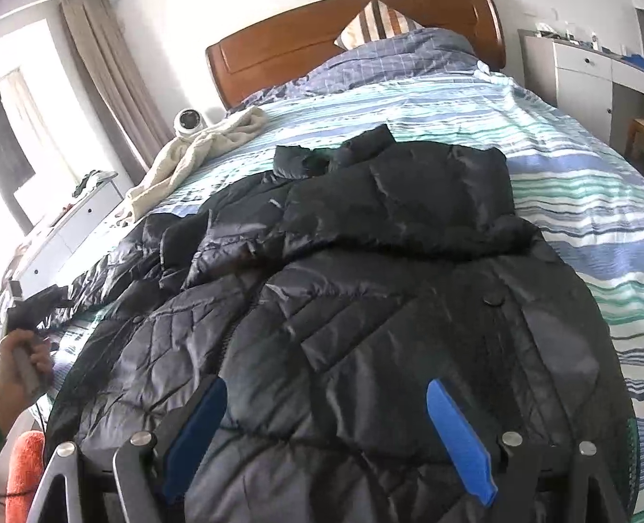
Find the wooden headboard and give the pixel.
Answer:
[330,37]

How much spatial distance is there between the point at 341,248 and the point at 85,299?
0.47 metres

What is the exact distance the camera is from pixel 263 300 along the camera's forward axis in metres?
0.23

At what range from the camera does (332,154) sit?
0.47 meters

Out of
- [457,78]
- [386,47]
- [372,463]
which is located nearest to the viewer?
[372,463]

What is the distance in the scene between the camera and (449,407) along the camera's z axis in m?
0.08

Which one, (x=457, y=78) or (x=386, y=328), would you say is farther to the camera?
(x=457, y=78)

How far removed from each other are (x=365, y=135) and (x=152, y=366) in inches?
17.69

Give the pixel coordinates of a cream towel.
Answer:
(196, 156)

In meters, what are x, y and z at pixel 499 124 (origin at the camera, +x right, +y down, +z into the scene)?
(0.352, -0.288, 0.471)

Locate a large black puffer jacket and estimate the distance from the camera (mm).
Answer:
[378, 309], 185 mm

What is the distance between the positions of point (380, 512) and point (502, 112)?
0.76 meters

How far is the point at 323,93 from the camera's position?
1276mm

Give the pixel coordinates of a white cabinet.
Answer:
[62,233]

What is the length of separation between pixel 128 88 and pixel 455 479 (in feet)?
8.72

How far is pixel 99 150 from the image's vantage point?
5.430 feet

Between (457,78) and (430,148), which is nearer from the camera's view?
(430,148)

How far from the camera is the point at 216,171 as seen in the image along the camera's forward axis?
71.2cm

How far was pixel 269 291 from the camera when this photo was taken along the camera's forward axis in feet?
0.77

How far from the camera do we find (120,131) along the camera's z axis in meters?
1.68

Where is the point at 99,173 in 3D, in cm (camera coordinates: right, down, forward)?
(-166.8, -72.0, 169.4)
